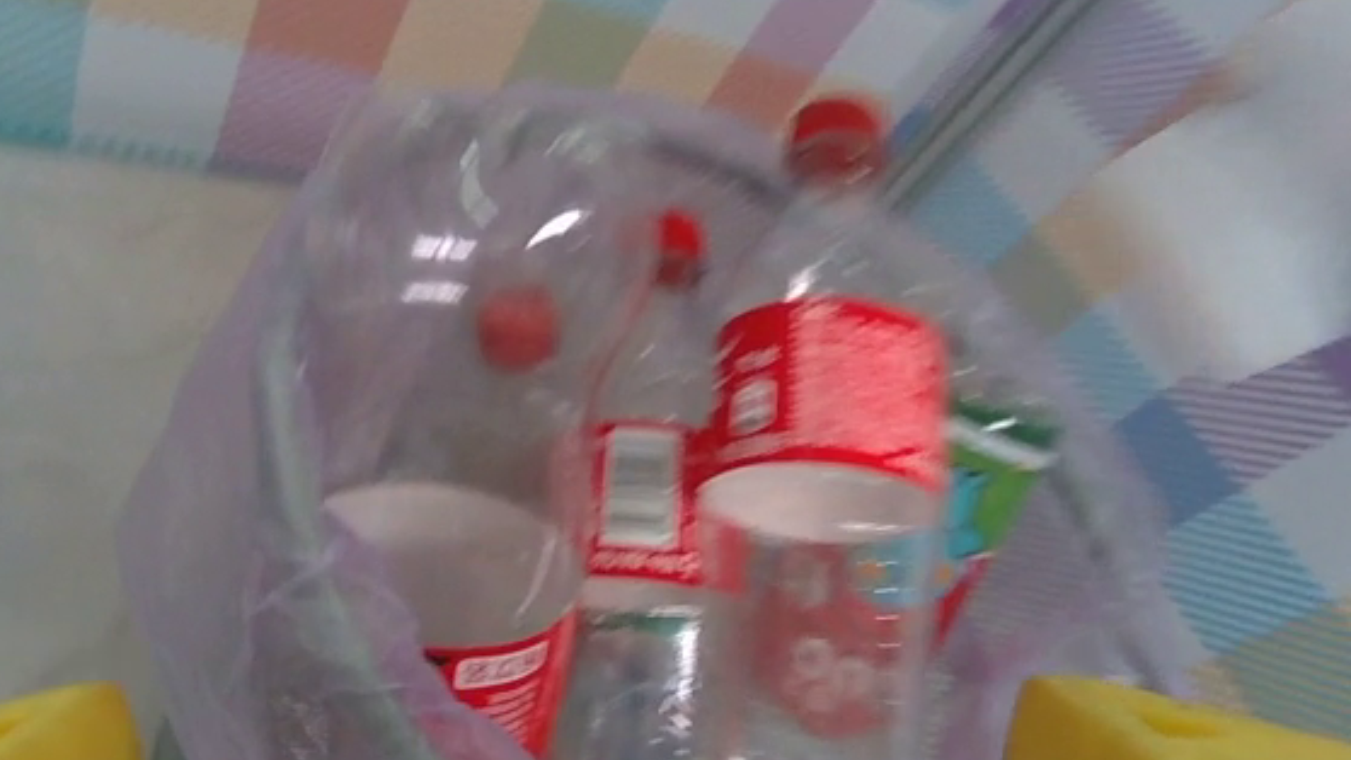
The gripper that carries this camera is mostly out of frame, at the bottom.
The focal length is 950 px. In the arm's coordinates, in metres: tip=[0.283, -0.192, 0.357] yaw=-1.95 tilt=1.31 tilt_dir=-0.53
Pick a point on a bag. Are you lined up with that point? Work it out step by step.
Bag: at (262, 589)
Spot straight below the gripper: below the image
Error right in the image ~ -0.023 m
Error up in the image ~ 0.045 m
Image right, in the arm's axes = (cos(yaw), sin(yaw)) = (cos(-1.95), sin(-1.95)) = (-0.370, -0.929)
Image up, in the arm's axes = (-sin(yaw), cos(yaw)) = (0.929, -0.370)
Move = error right * image right + error up * image up = -0.023 * (-0.370, -0.929) + 0.045 * (0.929, -0.370) = (0.050, 0.005) m
Goal = tip + move = (0.283, -0.192) + (0.050, 0.005) = (0.333, -0.187) m
Length of the move = sqrt(0.050**2 + 0.005**2) = 0.050 m
Lined up (within 0.02 m)? 0.050 >= 0.02, so no
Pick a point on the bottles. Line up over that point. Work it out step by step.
Bottles: at (819, 492)
Spot straight below the gripper: below the image
Error right in the image ~ 0.099 m
Error up in the image ~ 0.105 m
Image right, in the arm's axes = (cos(yaw), sin(yaw)) = (cos(-1.95), sin(-1.95)) = (-0.370, -0.929)
Image up, in the arm's axes = (-sin(yaw), cos(yaw)) = (0.929, -0.370)
Move = error right * image right + error up * image up = 0.099 * (-0.370, -0.929) + 0.105 * (0.929, -0.370) = (0.061, -0.131) m
Goal = tip + move = (0.283, -0.192) + (0.061, -0.131) = (0.344, -0.323) m
Length of the move = sqrt(0.061**2 + (-0.131)**2) = 0.145 m
Lined up before moving (within 0.02 m)? 0.145 >= 0.02, so no
